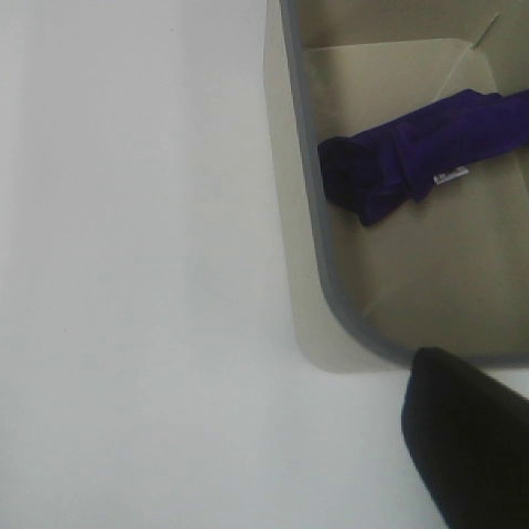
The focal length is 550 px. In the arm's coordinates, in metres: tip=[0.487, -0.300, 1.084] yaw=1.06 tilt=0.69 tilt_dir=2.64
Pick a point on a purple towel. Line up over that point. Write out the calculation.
Purple towel: pixel (418, 154)
Going straight down, the gripper lands at: (181, 419)
Error right in the picture ≈ 0.175 m
Error up in the picture ≈ 0.185 m
Picture right, in the arm's axes = (cos(yaw), sin(yaw)) = (cos(1.06), sin(1.06)) = (0.489, 0.872)
Picture up, in the arm's axes = (-sin(yaw), cos(yaw)) = (-0.872, 0.489)
Move = error right * picture right + error up * picture up = 0.175 * (0.489, 0.872) + 0.185 * (-0.872, 0.489) = (-0.076, 0.243) m
New position = tip + move = (0.487, -0.300) + (-0.076, 0.243) = (0.411, -0.057) m
Length of the move = sqrt((-0.076)^2 + 0.243^2) = 0.255 m
Lined up before the move (within 0.02 m)? 0.255 >= 0.02, so no
